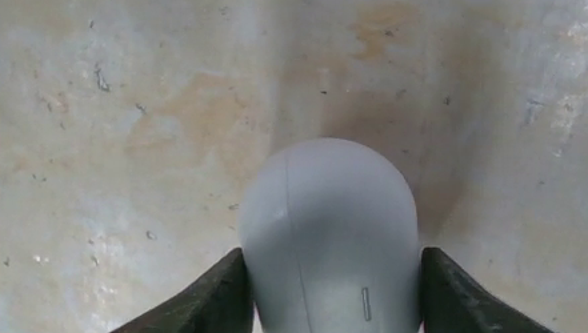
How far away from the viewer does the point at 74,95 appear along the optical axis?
0.515ft

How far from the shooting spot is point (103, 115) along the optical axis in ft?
0.517

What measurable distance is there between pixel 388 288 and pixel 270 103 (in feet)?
0.177

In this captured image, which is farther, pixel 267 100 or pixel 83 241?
pixel 83 241

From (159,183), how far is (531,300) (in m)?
0.108

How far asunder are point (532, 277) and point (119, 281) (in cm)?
12.3

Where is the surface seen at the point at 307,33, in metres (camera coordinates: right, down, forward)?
(0.003, -0.031, 0.135)

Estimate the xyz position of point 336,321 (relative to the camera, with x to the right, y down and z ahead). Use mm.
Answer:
(10, 34, 126)

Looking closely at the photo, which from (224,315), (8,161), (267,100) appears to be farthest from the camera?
(8,161)

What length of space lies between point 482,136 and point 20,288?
0.499 ft

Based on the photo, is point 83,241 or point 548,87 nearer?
point 548,87

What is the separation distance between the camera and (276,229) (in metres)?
0.120

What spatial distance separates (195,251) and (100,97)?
0.050 m

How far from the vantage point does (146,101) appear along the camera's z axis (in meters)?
0.153

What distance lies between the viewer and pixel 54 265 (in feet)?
0.609

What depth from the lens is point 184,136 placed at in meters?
0.155

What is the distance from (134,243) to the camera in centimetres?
17.5

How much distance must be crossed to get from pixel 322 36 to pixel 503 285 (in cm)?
8.3

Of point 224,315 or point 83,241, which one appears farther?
point 83,241

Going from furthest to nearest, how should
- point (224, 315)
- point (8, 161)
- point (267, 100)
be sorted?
point (8, 161) → point (267, 100) → point (224, 315)

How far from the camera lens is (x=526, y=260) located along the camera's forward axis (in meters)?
0.148

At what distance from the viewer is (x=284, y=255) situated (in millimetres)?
121

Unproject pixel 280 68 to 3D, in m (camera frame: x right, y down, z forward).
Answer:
(-0.003, -0.024, 0.140)
